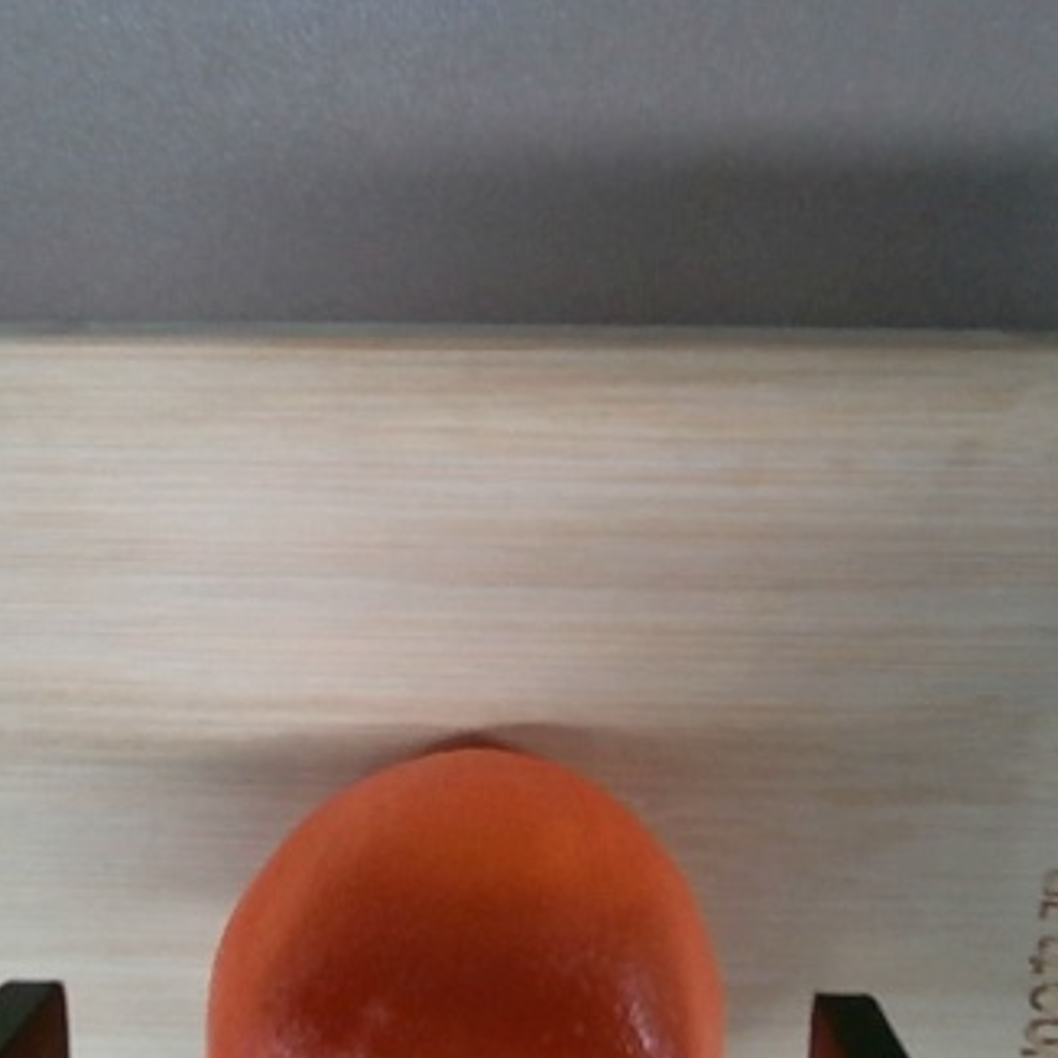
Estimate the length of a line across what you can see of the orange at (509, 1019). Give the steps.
Real span ≈ 7.1 cm
Edges: (209, 1019), (722, 1019)
Span in the image = 722 - 209 = 513 px
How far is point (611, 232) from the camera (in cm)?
18.4
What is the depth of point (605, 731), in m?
0.199
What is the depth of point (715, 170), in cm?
18.1
